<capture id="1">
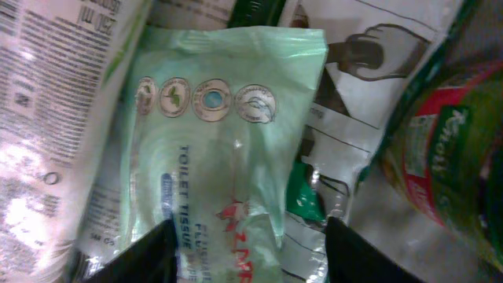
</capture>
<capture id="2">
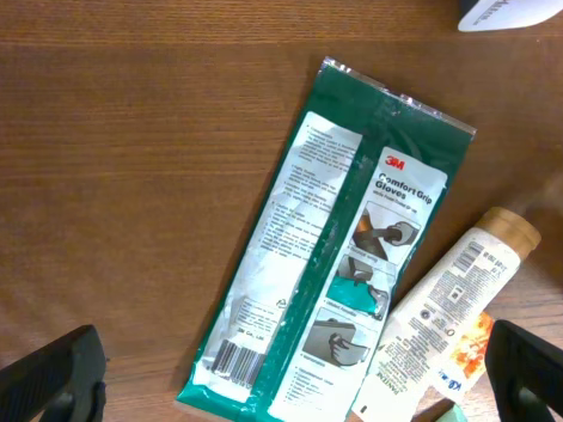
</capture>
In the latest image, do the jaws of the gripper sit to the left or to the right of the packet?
left
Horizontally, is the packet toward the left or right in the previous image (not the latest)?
left
